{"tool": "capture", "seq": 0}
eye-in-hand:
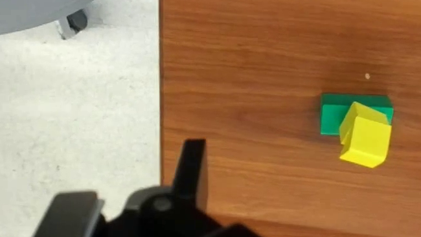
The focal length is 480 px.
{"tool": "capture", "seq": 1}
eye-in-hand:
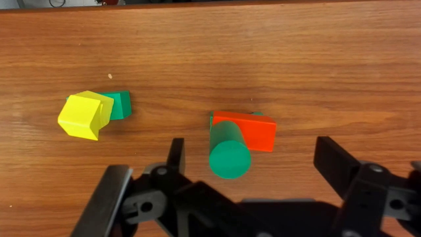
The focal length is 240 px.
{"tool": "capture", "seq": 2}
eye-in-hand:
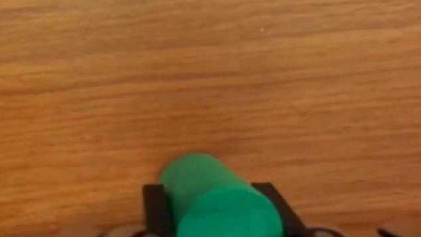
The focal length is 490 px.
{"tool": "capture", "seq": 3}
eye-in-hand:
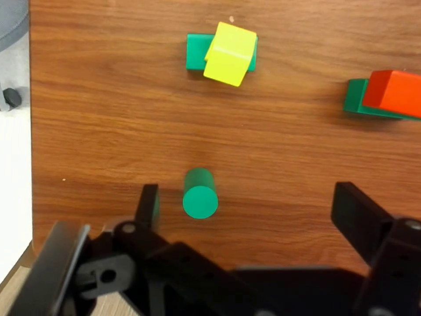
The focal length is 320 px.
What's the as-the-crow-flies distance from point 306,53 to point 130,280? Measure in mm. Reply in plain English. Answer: It's about 272 mm.
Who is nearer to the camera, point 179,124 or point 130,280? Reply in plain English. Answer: Point 130,280 is closer.
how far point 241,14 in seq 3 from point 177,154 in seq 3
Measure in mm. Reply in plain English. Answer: The distance is about 147 mm.
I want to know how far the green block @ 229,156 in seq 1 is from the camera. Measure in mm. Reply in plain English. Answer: Depth: 176 mm.
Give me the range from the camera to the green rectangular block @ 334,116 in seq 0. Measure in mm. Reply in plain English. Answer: I'd say 411 mm.
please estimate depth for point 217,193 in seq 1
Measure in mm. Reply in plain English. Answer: Around 91 mm.
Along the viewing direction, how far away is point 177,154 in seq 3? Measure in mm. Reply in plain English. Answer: About 329 mm.
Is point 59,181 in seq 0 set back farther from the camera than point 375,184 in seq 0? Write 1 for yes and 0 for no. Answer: 1
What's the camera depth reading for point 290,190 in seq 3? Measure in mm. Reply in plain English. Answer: Its depth is about 340 mm.
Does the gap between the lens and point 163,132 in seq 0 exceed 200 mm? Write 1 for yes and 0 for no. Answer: 1
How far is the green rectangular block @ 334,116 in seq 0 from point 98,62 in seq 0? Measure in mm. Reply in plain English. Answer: Looks like 1037 mm.
